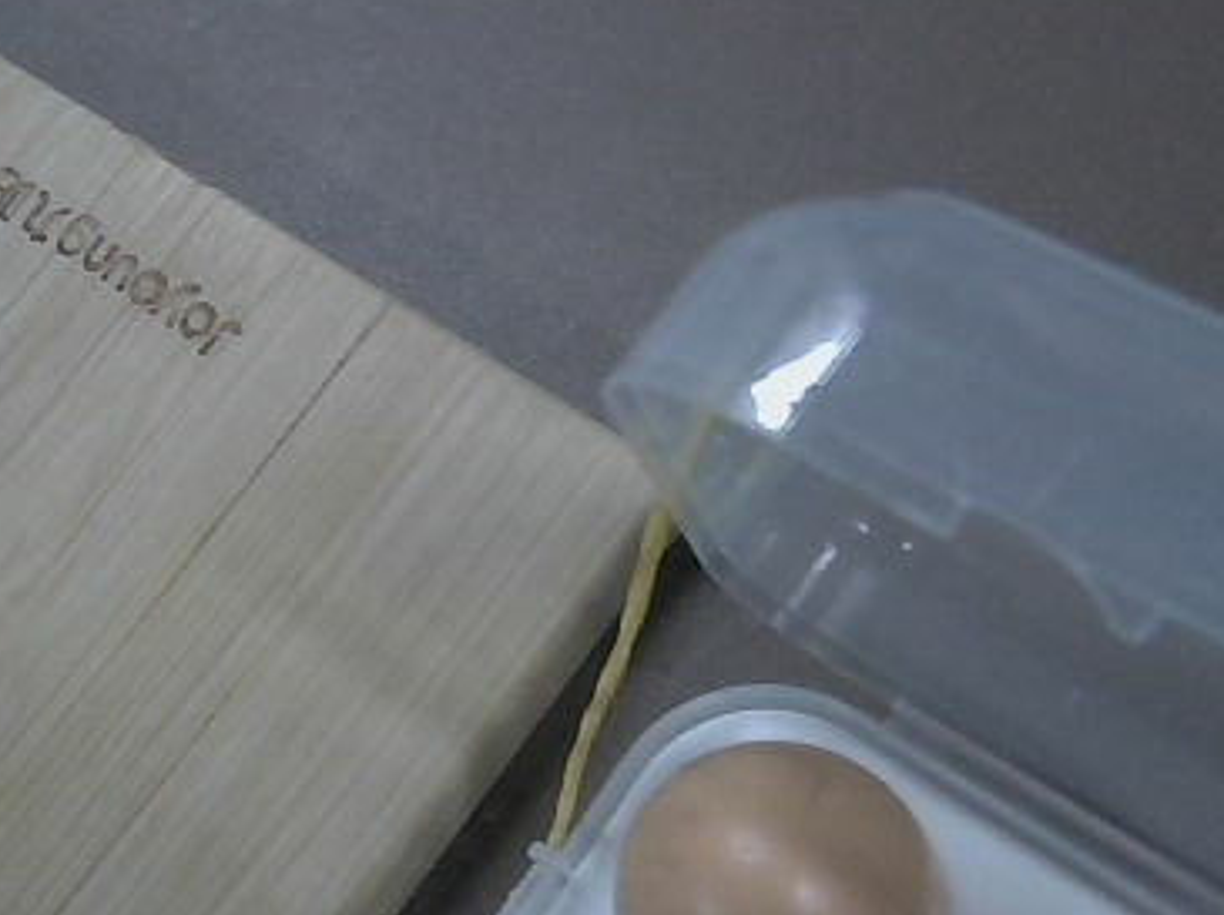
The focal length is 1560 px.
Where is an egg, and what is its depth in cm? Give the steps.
Location: (776, 869)
Edges: (615, 906), (940, 906)
Size in the image = 940 − 615 = 325 px
Actual size ≈ 4.2 cm
Depth = focal length × actual size ÷ size in the image = 1560 × 4.2 ÷ 325 = 20.2 cm
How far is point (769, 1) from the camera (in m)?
0.305
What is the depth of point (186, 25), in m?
0.342
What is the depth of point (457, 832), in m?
0.263
